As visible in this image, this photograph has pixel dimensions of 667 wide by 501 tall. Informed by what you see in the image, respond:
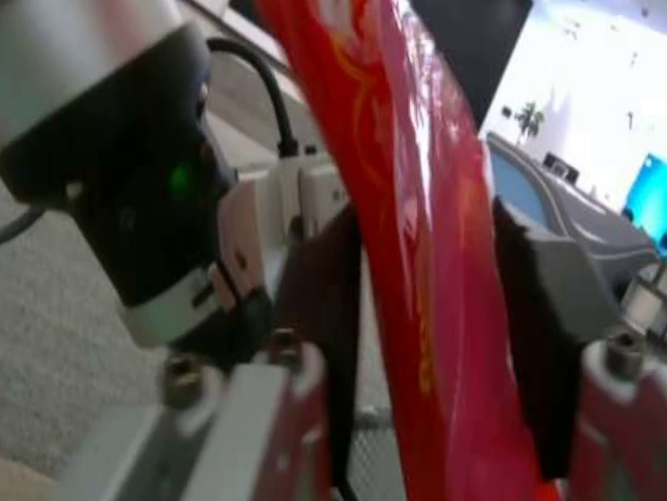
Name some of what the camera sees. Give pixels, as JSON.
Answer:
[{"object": "red wrapper", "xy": [419, 284]}]

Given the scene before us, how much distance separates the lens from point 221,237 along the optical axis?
155 millimetres

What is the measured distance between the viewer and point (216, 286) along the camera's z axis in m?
0.156

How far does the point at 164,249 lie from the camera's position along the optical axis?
15.4 centimetres

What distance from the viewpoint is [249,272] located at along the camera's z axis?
0.159 metres

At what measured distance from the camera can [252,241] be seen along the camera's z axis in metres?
0.157
